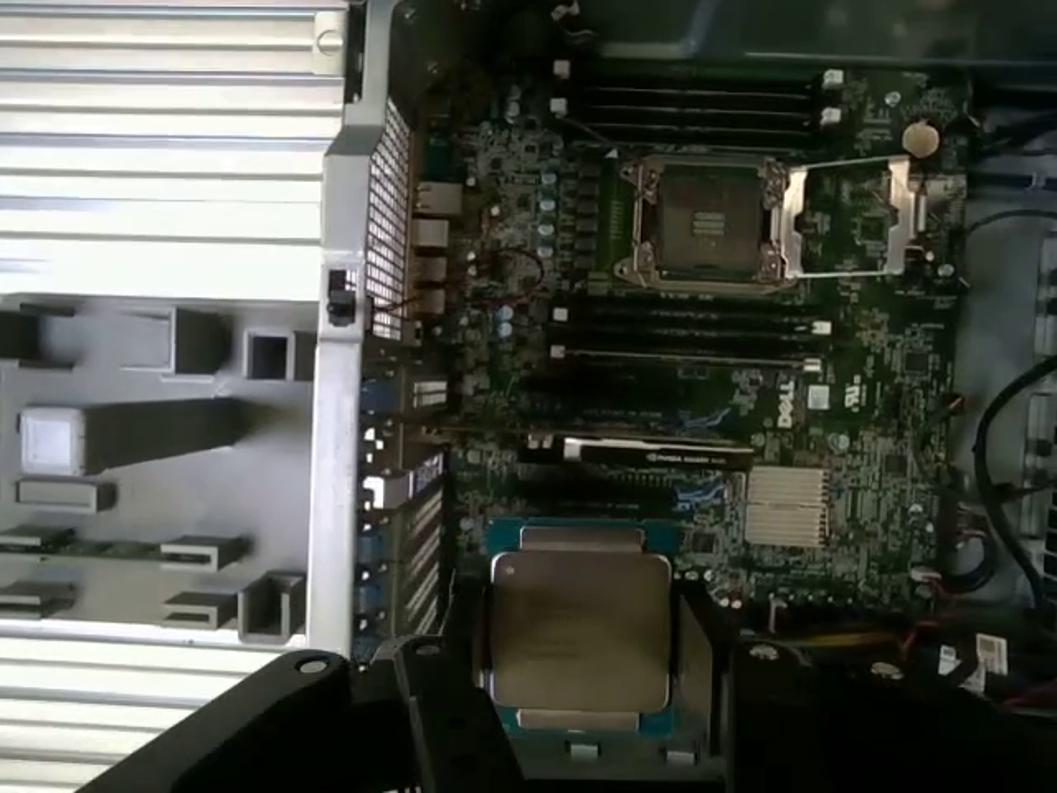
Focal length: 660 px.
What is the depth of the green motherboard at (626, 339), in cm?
37.8
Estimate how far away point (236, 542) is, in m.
0.41
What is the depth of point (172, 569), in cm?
38.6
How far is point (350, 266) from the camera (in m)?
0.23
